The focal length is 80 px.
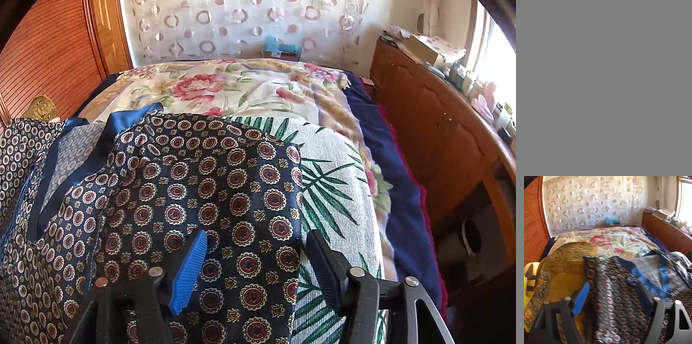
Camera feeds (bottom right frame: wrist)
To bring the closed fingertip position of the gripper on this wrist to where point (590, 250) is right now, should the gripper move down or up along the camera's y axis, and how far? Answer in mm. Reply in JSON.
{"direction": "up", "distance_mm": 66}

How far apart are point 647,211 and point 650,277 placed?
1.978 meters

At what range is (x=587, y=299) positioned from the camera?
130 mm

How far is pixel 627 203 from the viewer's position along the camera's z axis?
56.89 inches

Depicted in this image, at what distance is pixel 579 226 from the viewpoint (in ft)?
5.384

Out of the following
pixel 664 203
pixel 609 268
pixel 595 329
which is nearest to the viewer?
pixel 595 329

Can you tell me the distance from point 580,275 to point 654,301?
0.507ft

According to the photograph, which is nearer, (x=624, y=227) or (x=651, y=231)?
(x=624, y=227)

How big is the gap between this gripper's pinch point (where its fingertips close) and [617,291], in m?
0.082

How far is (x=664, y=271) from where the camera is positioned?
0.239 m

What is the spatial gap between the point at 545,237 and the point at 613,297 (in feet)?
3.329

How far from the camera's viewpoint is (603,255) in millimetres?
682

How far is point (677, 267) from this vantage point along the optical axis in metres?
0.244

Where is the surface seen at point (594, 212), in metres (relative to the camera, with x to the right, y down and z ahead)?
(-0.315, -1.037, 1.504)

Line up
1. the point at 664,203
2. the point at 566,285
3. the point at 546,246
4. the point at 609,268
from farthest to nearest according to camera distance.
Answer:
1. the point at 664,203
2. the point at 546,246
3. the point at 609,268
4. the point at 566,285

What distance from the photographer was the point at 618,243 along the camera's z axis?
86.5 centimetres

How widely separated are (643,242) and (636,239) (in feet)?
0.337

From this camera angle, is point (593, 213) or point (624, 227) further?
point (593, 213)

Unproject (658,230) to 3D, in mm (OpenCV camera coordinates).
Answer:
(1048, -632, 1366)

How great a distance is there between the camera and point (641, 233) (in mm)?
1091

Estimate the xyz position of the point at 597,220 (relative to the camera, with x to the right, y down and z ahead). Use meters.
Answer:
(-0.245, -0.900, 1.641)

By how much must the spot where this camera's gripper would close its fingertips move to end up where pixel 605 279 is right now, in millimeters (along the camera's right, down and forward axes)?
(-13, 12, 80)

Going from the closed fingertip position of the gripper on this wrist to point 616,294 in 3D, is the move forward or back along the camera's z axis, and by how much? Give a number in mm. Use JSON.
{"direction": "forward", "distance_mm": 62}

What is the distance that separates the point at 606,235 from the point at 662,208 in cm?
158.5

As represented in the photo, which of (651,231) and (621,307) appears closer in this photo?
(621,307)

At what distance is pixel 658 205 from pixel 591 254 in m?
2.195

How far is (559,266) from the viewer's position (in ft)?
0.623
